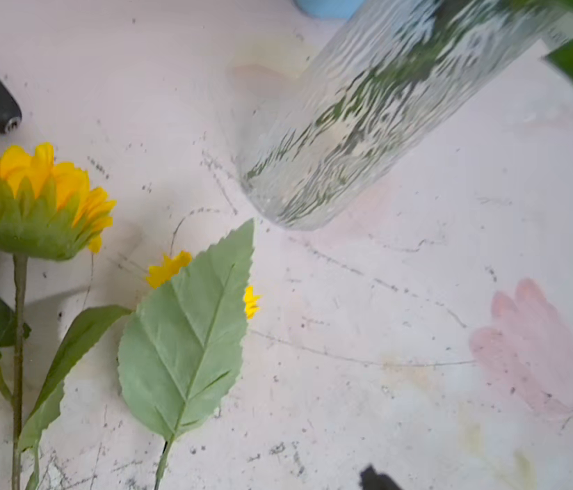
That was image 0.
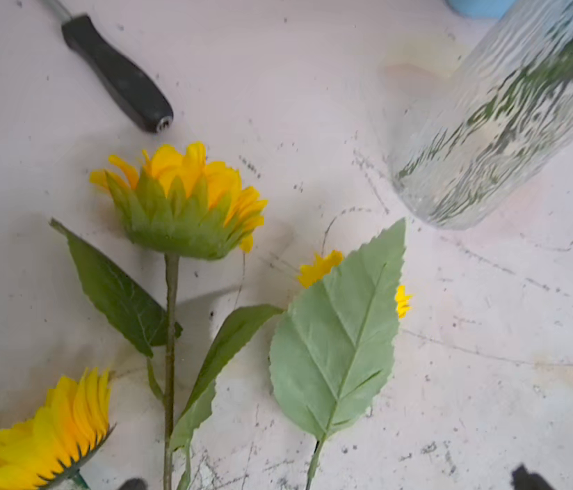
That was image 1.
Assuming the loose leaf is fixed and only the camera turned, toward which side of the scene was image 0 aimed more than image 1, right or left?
right
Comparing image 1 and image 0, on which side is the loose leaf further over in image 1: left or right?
right
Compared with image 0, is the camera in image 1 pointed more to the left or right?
left
